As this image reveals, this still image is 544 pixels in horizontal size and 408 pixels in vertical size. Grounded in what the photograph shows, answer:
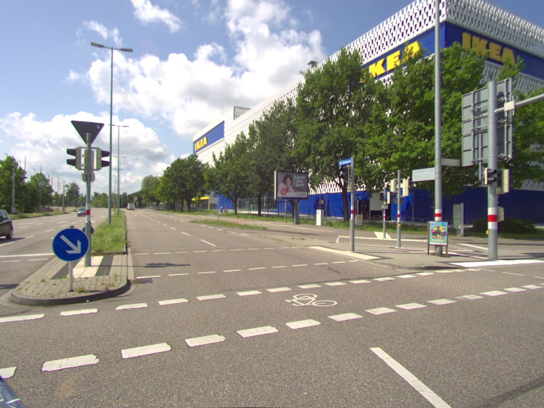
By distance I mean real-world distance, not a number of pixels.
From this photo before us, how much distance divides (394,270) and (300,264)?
9.81ft

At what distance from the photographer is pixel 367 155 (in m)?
31.1

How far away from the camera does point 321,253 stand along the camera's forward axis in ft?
48.2

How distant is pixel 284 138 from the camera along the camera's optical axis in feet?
153

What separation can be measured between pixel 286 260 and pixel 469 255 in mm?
9190

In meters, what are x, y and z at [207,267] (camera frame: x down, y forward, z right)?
(1.98, 10.85, -2.09)

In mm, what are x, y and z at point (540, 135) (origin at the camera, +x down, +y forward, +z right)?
(-5040, 26853, 20375)

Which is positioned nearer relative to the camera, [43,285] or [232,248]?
[43,285]

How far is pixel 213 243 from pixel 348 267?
9829mm

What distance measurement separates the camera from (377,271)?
401 inches

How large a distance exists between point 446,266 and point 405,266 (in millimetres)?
1694

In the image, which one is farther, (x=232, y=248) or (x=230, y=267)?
(x=232, y=248)

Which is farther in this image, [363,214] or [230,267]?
[363,214]

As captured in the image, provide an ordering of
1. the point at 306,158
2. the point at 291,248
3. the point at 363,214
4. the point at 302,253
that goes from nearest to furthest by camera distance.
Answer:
the point at 302,253
the point at 291,248
the point at 306,158
the point at 363,214

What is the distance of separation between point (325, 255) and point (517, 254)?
1071cm

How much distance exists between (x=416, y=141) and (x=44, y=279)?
1046 inches

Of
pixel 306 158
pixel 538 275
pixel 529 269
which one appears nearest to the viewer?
pixel 538 275

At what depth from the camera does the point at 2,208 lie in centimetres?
5856

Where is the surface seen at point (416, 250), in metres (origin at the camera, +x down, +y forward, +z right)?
(2.40, 18.57, 7.71)

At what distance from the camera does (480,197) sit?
45552 mm

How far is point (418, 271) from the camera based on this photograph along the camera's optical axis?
375 inches

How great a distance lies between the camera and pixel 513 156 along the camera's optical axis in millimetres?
12299

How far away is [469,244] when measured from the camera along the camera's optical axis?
22.7 metres
